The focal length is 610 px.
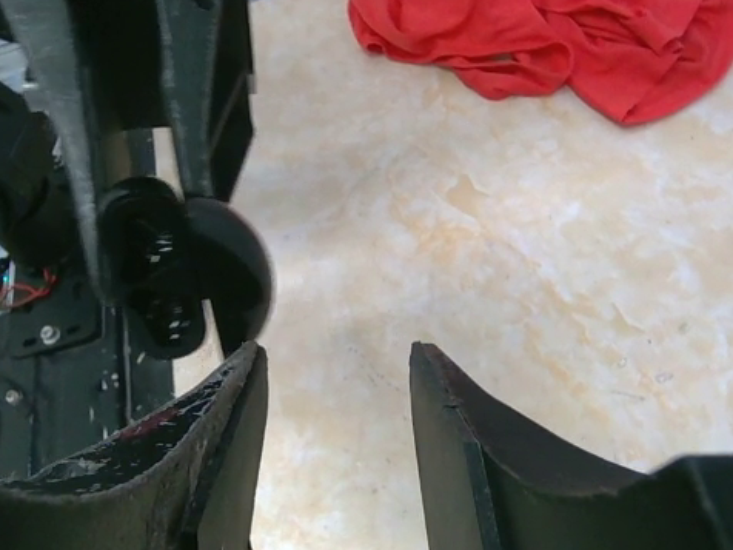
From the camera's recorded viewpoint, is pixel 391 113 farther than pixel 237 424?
Yes

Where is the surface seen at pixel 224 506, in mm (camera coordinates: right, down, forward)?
(-23, 37, 96)

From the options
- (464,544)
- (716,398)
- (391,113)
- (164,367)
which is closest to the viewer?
(464,544)

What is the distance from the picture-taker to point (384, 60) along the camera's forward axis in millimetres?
559

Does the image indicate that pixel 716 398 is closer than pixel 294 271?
Yes

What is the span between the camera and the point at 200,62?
160mm

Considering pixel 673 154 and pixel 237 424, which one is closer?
pixel 237 424

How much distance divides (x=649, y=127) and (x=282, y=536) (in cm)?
40.2

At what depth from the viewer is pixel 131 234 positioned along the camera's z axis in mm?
146

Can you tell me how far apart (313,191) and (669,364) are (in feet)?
0.94

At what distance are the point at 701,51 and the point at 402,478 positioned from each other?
1.363 feet

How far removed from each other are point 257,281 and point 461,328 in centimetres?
27.9

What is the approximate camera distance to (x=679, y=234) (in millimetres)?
423

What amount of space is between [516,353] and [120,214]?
0.30 metres

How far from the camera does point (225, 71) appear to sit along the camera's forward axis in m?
0.19

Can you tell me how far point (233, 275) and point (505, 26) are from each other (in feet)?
1.47

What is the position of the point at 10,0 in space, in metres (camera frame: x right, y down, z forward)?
(-0.090, -0.070, 0.150)

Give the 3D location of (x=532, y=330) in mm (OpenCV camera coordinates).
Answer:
(110, 37, 403)

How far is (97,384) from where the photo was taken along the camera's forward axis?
1.413 feet

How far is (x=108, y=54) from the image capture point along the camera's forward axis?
18.9 cm

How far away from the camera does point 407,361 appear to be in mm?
406

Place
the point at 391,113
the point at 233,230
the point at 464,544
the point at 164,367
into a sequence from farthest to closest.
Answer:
the point at 391,113, the point at 164,367, the point at 233,230, the point at 464,544

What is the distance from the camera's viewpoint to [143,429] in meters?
0.09
